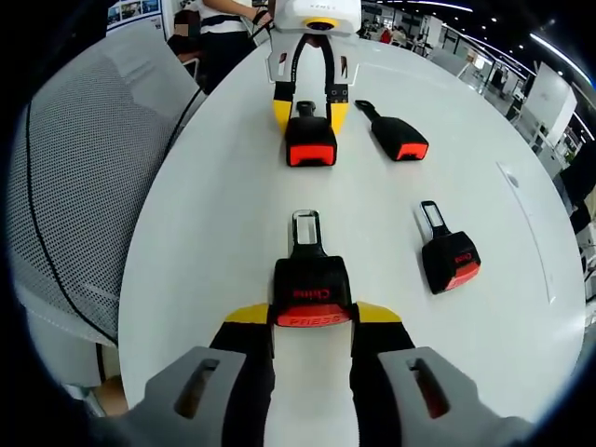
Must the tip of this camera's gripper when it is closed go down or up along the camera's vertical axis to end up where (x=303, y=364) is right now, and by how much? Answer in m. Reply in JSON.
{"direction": "down", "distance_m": 0.033}

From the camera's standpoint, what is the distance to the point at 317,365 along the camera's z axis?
106 millimetres

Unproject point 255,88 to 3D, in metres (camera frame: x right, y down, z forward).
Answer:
(-0.096, -0.260, 0.312)

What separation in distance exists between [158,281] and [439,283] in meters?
0.231

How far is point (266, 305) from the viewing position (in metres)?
0.102

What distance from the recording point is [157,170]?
22.5 centimetres

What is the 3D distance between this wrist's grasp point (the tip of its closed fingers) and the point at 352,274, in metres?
0.042

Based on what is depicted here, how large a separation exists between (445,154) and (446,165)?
3.1 cm

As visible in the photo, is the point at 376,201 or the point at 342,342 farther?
the point at 376,201

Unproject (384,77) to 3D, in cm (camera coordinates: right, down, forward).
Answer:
(20.5, -37.5, 38.3)

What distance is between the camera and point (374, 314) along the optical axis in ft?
0.290

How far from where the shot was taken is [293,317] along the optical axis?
0.111 meters

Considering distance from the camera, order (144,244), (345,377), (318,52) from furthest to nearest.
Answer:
(318,52)
(144,244)
(345,377)

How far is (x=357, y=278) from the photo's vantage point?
139 millimetres

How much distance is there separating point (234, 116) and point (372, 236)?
0.254 m

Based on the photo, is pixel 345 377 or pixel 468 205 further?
pixel 468 205

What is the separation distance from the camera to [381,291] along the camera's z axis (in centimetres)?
13.4

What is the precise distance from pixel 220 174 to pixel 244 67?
0.438 metres

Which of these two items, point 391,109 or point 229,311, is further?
point 391,109

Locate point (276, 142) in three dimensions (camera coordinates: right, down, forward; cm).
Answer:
(-3.4, -9.2, 21.7)

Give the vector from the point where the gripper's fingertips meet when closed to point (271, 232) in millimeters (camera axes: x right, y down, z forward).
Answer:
(-31, -53, 32)

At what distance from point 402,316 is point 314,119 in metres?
0.211

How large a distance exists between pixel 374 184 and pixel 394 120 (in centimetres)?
10.6

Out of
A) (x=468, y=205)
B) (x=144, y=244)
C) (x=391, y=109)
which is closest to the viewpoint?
(x=144, y=244)

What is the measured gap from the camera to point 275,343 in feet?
0.374

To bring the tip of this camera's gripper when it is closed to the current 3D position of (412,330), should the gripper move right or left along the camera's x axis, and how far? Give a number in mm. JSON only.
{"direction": "right", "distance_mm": 77}

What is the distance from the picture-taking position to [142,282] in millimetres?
126
